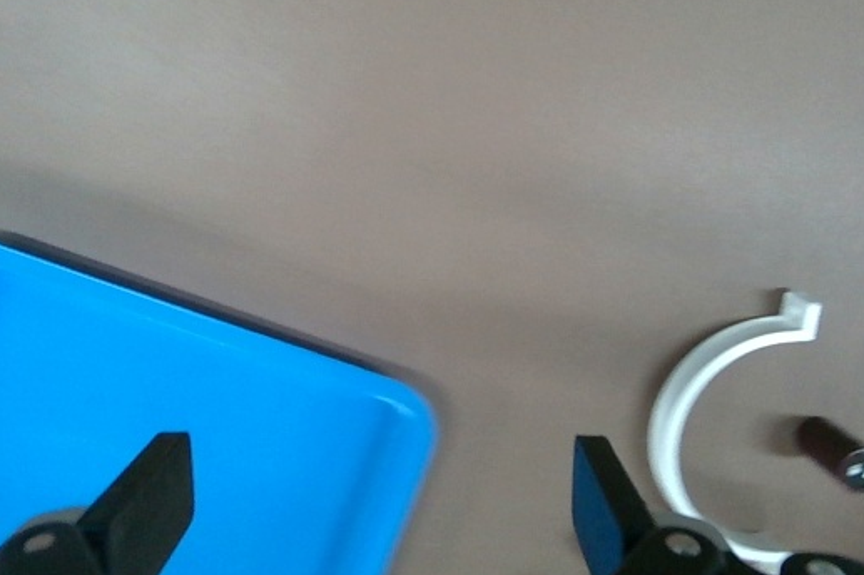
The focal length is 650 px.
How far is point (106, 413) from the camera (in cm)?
41.4
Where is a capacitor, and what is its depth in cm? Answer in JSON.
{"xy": [854, 462], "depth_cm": 39.3}
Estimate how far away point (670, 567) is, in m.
0.098
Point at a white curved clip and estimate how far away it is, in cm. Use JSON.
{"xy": [724, 348], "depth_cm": 40.5}
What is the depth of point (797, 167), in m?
0.411
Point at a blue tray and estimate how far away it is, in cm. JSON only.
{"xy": [34, 373], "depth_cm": 40.8}
